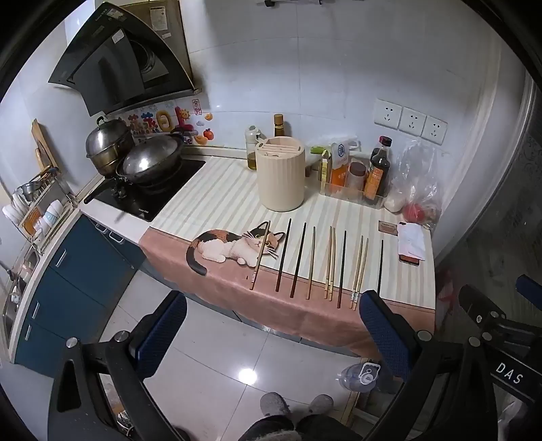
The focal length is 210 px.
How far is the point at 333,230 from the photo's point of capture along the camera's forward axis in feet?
2.05

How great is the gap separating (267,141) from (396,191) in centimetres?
44.5

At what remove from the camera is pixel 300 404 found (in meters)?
0.86

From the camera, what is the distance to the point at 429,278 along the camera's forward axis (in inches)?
19.20

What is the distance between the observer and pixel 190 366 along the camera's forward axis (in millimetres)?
1015

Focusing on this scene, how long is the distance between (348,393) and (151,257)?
1.24 metres

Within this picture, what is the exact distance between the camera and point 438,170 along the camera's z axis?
1.858 feet

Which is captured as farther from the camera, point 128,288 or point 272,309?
point 128,288

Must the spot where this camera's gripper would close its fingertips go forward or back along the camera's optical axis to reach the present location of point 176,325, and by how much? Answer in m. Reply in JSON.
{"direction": "back", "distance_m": 0.034}

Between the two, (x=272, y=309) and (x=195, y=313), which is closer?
(x=272, y=309)

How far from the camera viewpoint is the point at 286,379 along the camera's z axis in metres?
0.97

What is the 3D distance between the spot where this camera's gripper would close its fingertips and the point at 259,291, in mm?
407

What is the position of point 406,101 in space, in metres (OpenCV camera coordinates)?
(0.436, -0.418, 0.472)

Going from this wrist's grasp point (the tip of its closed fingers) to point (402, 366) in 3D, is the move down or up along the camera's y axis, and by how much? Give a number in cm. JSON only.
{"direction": "down", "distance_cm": 2.2}

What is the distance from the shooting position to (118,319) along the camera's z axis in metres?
1.19

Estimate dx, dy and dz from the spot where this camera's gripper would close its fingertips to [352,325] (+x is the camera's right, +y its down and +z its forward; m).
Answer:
(0.199, 0.200, 0.321)

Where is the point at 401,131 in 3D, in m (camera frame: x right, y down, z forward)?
(0.446, -0.342, 0.557)

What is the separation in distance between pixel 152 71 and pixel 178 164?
0.46 metres

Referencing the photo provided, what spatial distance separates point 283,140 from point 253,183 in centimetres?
22.9

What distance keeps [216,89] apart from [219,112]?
11.3 centimetres

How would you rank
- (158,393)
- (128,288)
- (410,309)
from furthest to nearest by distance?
1. (128,288)
2. (158,393)
3. (410,309)

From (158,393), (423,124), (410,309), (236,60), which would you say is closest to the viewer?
(410,309)

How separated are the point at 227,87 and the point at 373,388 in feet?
5.02

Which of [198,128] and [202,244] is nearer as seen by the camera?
[202,244]

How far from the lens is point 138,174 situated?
2.185 feet

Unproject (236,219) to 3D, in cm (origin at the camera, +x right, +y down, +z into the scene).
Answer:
(-11.7, -3.7, 67.8)

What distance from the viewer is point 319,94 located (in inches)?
23.05
